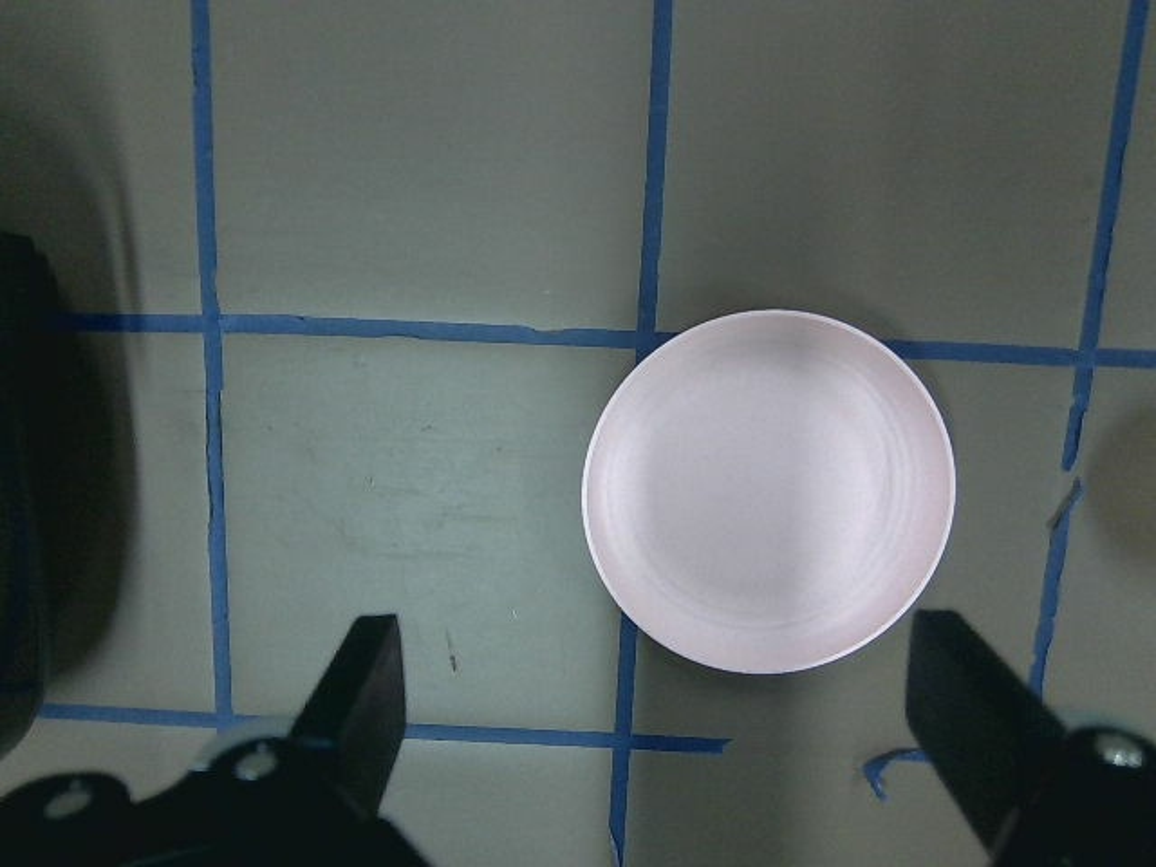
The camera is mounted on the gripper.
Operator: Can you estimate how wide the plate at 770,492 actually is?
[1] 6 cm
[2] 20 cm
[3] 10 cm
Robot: 2
